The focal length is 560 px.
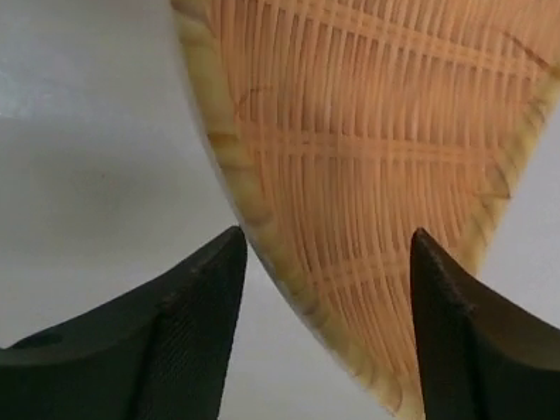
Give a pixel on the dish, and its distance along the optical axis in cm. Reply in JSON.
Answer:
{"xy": [389, 84], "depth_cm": 18.6}

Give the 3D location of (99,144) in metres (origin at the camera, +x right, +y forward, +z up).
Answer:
(-0.055, 0.177, 0.020)

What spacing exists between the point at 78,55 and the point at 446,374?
0.12 meters

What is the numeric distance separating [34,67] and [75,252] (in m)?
0.07

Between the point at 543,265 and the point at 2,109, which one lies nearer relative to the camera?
the point at 2,109

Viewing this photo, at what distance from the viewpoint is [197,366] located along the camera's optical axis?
10.5cm

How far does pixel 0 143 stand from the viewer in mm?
160

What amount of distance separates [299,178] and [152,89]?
53 millimetres

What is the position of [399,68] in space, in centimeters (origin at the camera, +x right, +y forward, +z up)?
(4.1, 18.7, 4.9)

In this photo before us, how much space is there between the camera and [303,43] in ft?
0.52

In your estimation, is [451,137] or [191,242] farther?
[191,242]

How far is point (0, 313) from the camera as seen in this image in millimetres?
202

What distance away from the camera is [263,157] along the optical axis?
157mm

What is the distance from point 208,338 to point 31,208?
0.312ft

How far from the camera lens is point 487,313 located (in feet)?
0.28

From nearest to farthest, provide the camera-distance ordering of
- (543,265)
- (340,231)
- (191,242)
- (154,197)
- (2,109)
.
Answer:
(2,109)
(340,231)
(154,197)
(191,242)
(543,265)

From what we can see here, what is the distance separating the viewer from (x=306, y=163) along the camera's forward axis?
0.17 meters

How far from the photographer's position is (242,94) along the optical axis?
14.8cm
